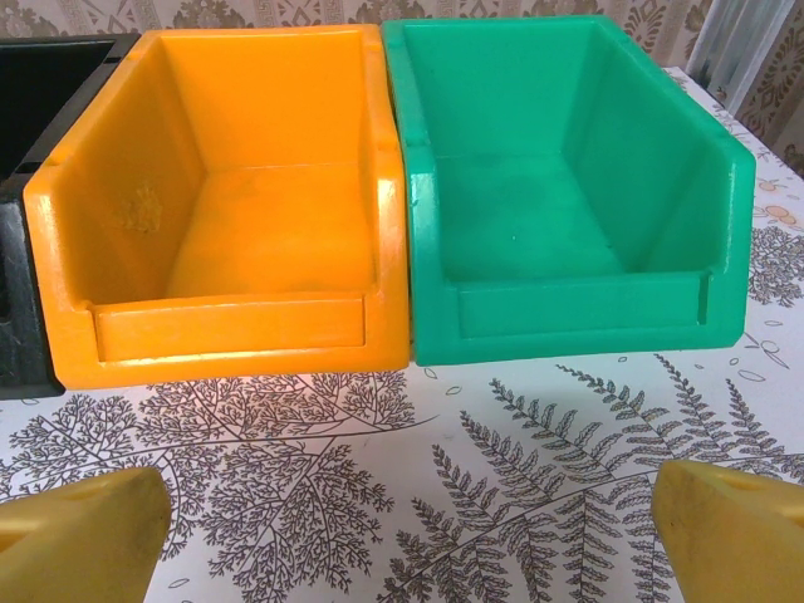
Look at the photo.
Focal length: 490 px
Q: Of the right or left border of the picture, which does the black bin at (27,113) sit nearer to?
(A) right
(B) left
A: (B) left
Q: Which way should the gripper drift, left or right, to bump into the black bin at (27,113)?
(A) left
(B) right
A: (A) left
